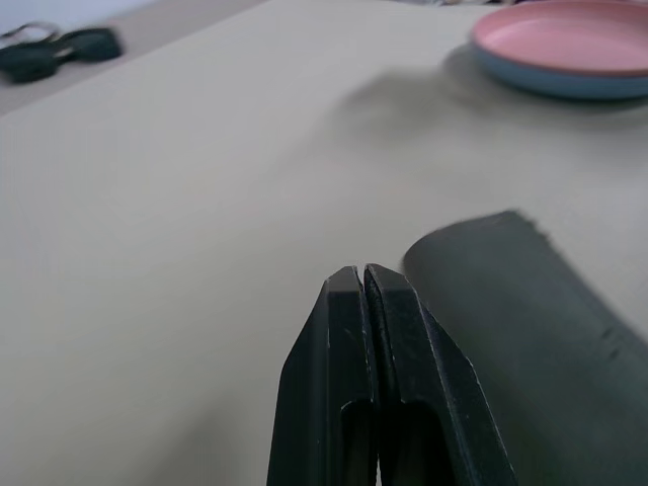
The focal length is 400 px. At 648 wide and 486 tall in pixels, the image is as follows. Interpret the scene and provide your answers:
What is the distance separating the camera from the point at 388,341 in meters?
0.066

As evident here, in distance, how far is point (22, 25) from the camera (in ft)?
1.731

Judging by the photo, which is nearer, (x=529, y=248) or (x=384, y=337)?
(x=384, y=337)

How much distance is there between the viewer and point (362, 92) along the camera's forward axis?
13.70 inches

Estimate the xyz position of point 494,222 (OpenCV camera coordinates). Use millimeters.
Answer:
(90, -12, 211)

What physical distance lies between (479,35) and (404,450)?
0.415 m

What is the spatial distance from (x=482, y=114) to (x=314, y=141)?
13.3cm

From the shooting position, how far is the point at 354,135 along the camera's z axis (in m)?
0.297

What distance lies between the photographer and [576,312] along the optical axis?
0.166m

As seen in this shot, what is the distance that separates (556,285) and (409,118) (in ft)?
0.592

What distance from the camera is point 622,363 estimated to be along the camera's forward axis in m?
0.147

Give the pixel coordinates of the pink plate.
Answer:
[568, 27]

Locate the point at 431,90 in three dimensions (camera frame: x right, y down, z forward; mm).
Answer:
(93, -133, 344)

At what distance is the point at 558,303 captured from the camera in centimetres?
17.0

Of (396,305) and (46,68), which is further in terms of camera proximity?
(46,68)

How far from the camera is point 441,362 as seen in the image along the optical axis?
64mm

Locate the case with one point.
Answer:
(527,315)

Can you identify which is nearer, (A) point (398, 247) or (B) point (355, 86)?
(A) point (398, 247)

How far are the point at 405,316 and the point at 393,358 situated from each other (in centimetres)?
1.0
